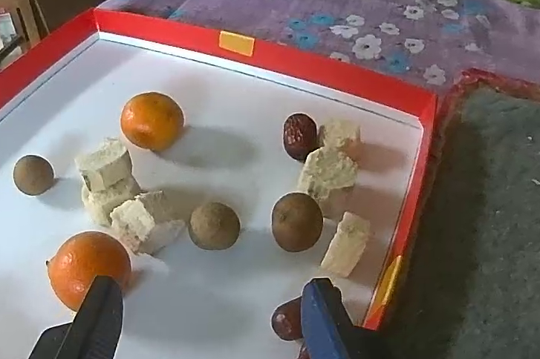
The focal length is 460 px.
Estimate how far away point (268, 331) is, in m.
0.180
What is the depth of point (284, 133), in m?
0.245
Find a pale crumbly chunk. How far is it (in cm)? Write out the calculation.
Position in the image: (328, 173)
Opposite edges: (301, 171), (350, 191)
Apparent size = √((350 − 301)² + (191 − 171)²) = 53 px
Physical size ≈ 2.4 cm
Distance = focal length × physical size ÷ apparent size = 460 × 2.4 ÷ 53 = 20.8 cm
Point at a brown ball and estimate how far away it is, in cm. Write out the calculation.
Position in the image: (295, 213)
Opposite edges: (297, 192), (297, 251)
Apparent size = 251 − 192 = 59 px
Physical size ≈ 2.6 cm
Distance = focal length × physical size ÷ apparent size = 460 × 2.6 ÷ 59 = 20.3 cm
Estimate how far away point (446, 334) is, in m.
0.168
